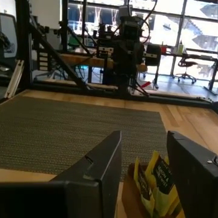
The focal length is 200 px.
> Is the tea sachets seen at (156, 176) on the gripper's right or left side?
right
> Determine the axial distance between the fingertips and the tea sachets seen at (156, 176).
0.117 m
